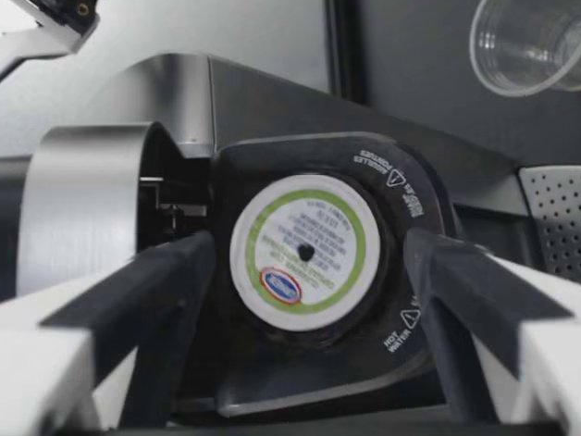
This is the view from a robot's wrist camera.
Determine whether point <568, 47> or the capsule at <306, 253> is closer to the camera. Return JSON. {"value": "capsule at <306, 253>"}
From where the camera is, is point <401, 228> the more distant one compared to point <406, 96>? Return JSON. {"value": false}
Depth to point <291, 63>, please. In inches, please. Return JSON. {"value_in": 24.8}
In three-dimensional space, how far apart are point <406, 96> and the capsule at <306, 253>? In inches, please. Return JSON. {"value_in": 15.8}
